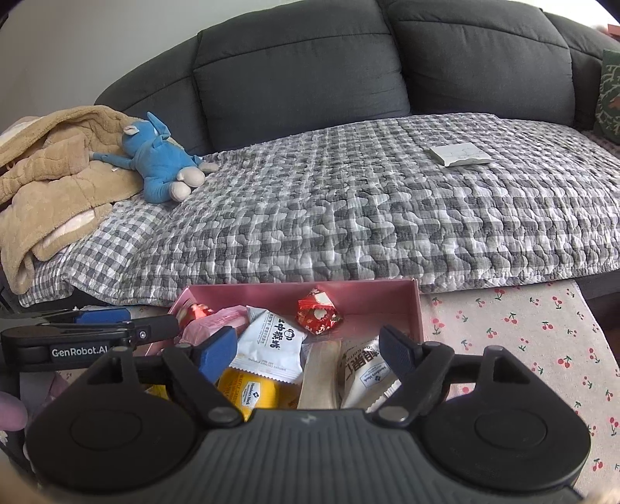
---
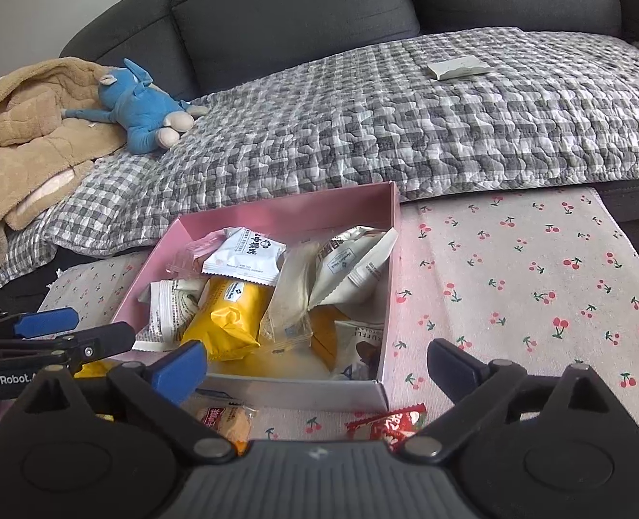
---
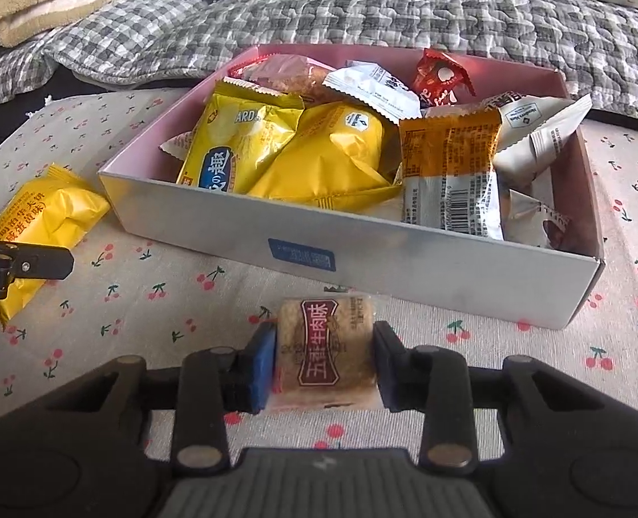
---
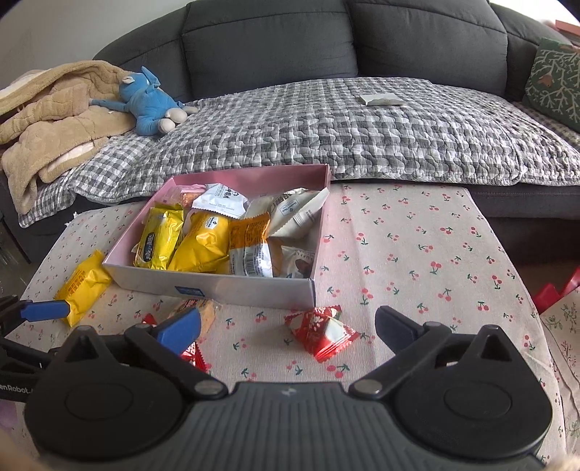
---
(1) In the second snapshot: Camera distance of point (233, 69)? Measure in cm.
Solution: The depth is 75.3 cm.
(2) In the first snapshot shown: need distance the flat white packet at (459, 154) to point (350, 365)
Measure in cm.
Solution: The distance is about 34.2 cm.
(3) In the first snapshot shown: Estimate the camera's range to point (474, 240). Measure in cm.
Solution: Depth: 26.4 cm.
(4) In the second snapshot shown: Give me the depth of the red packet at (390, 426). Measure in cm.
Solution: Estimated at 17.3 cm.
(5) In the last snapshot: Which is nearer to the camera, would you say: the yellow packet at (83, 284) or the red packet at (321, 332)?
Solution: Closer: the red packet
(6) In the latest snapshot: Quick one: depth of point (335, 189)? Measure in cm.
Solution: I'd estimate 38.1 cm.
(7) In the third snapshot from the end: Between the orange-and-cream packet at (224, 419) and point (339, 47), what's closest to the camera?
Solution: I'd say the orange-and-cream packet at (224, 419).
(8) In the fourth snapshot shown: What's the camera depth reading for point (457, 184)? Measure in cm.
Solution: Maybe 36.2 cm.
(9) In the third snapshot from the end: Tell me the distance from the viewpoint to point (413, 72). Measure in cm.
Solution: 45.6 cm, roughly.
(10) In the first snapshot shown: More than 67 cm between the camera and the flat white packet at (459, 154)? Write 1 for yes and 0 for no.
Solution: 0
